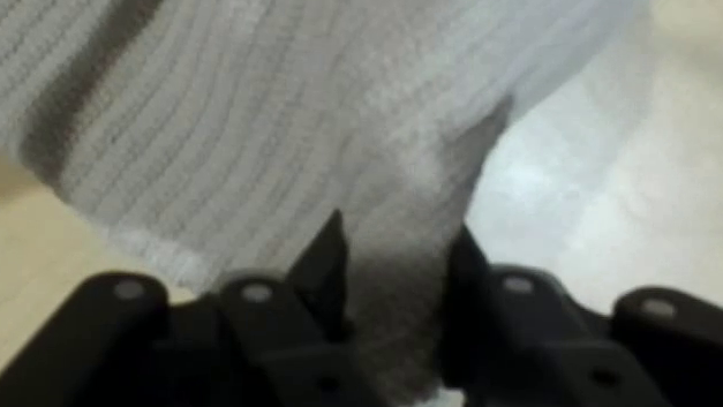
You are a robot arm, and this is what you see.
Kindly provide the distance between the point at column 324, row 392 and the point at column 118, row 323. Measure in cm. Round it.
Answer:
3
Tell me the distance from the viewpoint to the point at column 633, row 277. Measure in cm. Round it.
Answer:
40
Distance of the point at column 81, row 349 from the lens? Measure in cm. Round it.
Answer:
11
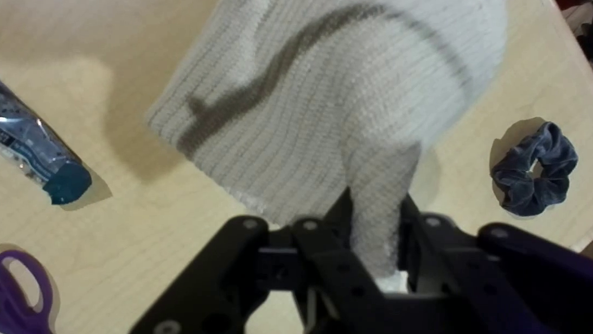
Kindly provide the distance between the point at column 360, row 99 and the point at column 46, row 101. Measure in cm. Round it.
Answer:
30
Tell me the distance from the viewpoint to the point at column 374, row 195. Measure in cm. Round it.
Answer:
14
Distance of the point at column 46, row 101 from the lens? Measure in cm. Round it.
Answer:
33
